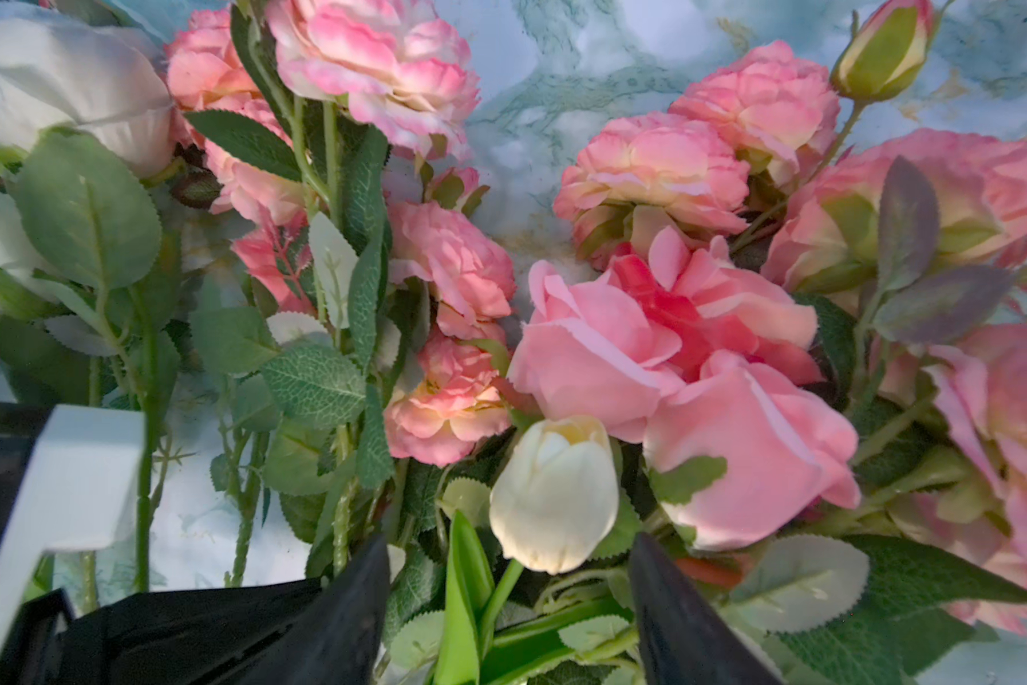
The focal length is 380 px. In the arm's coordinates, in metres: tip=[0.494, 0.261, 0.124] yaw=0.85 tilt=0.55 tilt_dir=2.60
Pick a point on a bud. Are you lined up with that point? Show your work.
Bud: at (555, 490)
Where the gripper would land: (506, 526)
Offset right in the picture ≈ 0.013 m
Offset up in the picture ≈ 0.013 m
Picture right, in the arm's axes = (cos(yaw), sin(yaw)) = (cos(0.85), sin(0.85)) = (0.660, 0.751)
Picture up, in the arm's axes = (-sin(yaw), cos(yaw)) = (-0.751, 0.660)
Move = offset right * picture right + offset up * picture up = 0.013 * (0.660, 0.751) + 0.013 * (-0.751, 0.660) = (-0.001, 0.018) m
Goal = tip + move = (0.494, 0.261) + (-0.001, 0.018) = (0.493, 0.279) m
Length of the move = sqrt((-0.001)^2 + 0.018^2) = 0.018 m
Lined up (within 0.02 m)? 0.018 < 0.02, so yes
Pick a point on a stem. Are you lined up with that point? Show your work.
Stem: at (509, 578)
Where the gripper would land: (506, 526)
Offset right in the picture ≈ -0.001 m
Offset up in the picture ≈ -0.023 m
Picture right, in the arm's axes = (cos(yaw), sin(yaw)) = (cos(0.85), sin(0.85)) = (0.660, 0.751)
Picture up, in the arm's axes = (-sin(yaw), cos(yaw)) = (-0.751, 0.660)
Move = offset right * picture right + offset up * picture up = -0.001 * (0.660, 0.751) + (-0.023) * (-0.751, 0.660) = (0.017, -0.016) m
Goal = tip + move = (0.494, 0.261) + (0.017, -0.016) = (0.511, 0.245) m
Length of the move = sqrt(0.017^2 + (-0.016)^2) = 0.023 m
Lined up (within 0.02 m)? 0.023 >= 0.02, so no
